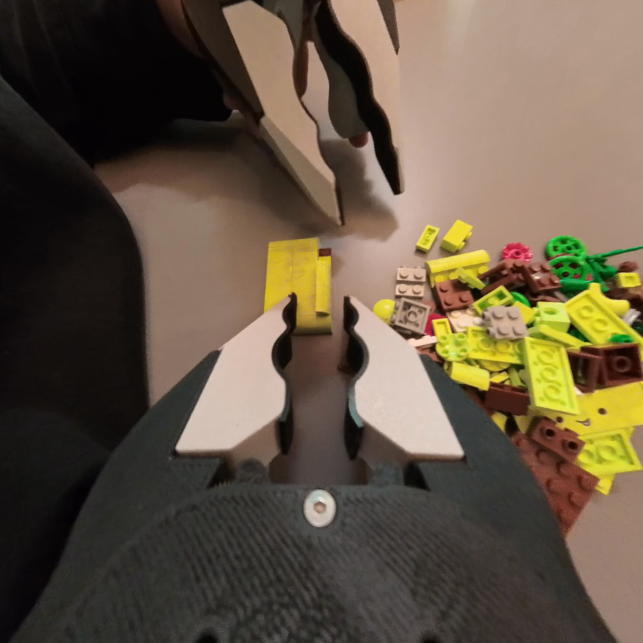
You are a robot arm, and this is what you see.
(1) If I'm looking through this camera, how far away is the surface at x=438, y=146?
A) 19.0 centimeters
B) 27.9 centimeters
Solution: A) 19.0 centimeters
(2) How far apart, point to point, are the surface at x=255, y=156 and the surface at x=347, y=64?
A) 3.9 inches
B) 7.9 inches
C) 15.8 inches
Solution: A) 3.9 inches
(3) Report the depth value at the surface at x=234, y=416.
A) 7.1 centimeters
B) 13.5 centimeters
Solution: A) 7.1 centimeters
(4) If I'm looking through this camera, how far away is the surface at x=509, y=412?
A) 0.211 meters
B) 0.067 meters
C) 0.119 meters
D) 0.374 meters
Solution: C) 0.119 meters
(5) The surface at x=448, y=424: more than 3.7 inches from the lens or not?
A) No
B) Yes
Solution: A) No
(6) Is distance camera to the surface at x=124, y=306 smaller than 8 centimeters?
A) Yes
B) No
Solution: B) No
